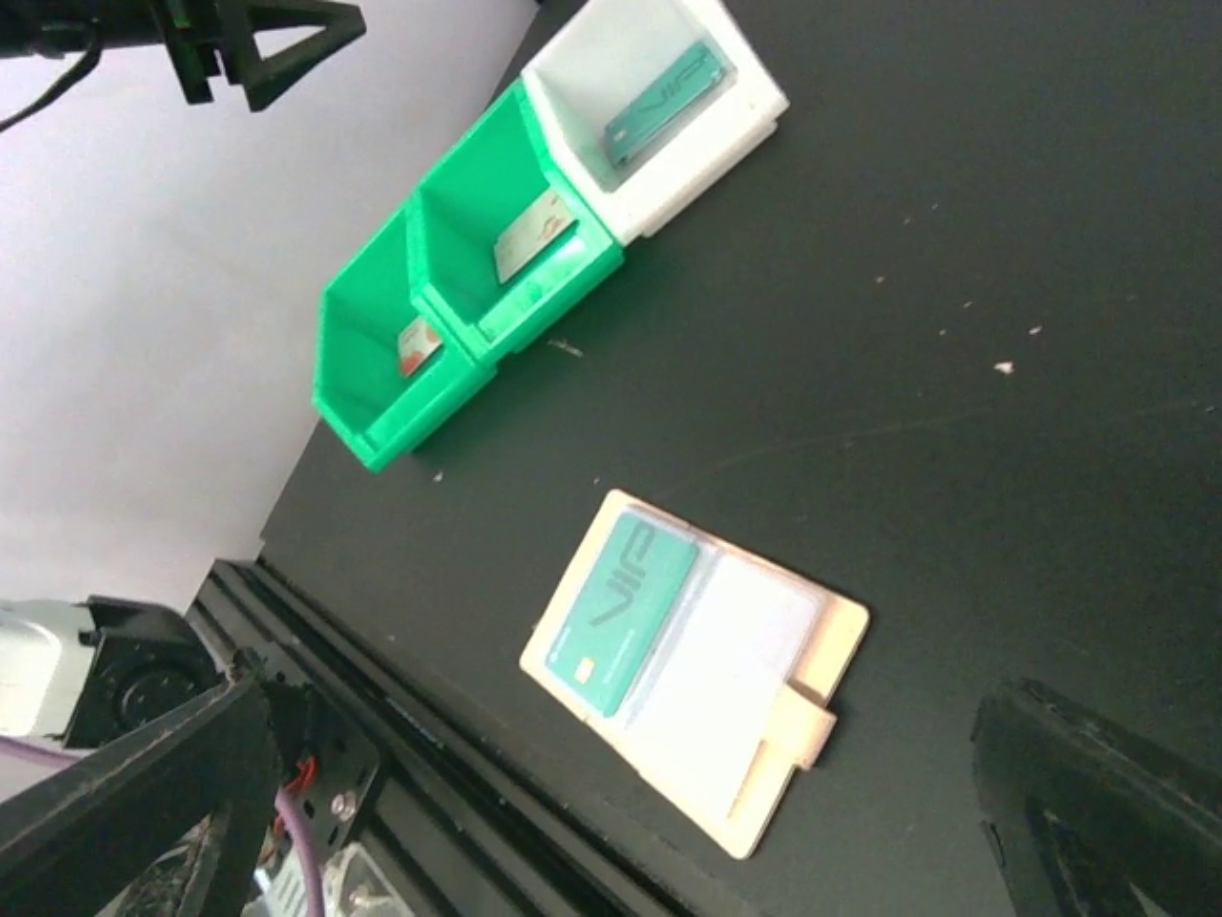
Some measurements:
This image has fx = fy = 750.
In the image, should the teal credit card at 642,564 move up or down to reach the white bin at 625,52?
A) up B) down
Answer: A)
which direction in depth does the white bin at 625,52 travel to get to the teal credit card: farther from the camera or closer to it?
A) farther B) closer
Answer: B)
